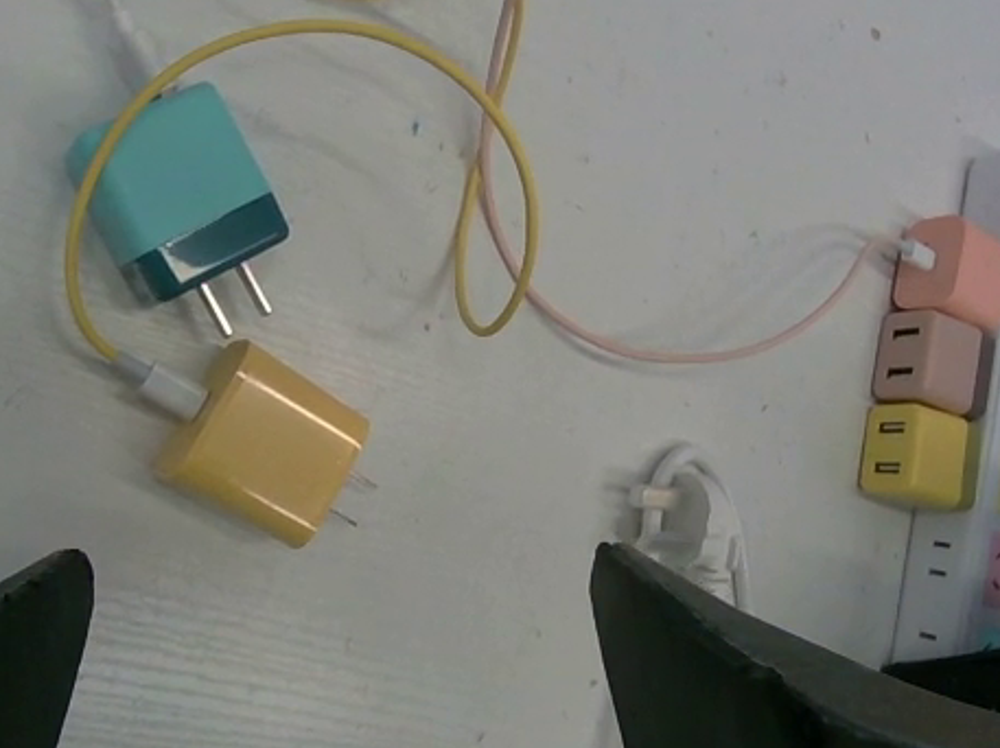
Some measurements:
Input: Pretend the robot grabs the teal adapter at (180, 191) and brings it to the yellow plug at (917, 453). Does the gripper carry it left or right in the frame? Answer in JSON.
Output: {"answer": "right"}
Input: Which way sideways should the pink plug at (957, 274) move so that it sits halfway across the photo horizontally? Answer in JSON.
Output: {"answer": "left"}
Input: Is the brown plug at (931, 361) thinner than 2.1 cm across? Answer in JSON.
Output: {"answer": false}
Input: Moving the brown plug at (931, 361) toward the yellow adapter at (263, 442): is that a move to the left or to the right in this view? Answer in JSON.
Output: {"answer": "left"}
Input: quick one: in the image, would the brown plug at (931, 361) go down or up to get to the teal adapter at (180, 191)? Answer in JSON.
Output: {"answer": "up"}
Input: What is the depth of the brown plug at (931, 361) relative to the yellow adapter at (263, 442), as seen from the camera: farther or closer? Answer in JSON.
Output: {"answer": "farther"}
